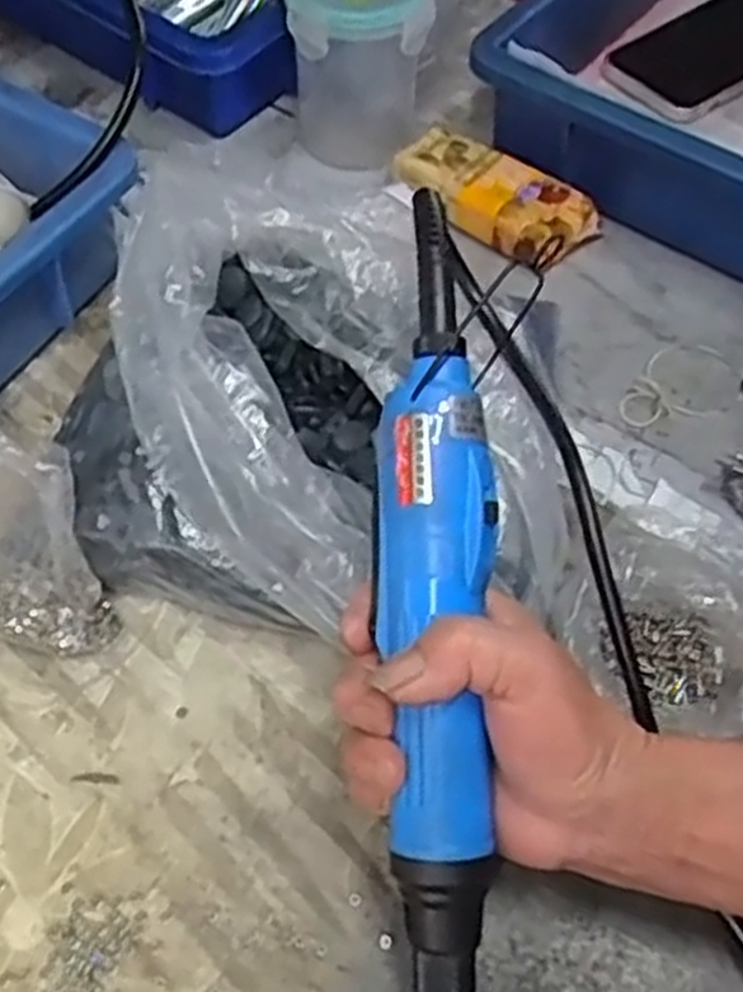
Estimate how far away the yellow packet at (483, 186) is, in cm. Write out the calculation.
Edges: (402, 149), (586, 242)
Physical size ≈ 11.4 cm
Apparent size = √((586 − 402)² + (242 − 149)²) = 206 px
Focal length ≈ 1000 px
Depth = focal length × physical size ÷ apparent size = 1000 × 11.4 ÷ 206 = 55.3 cm
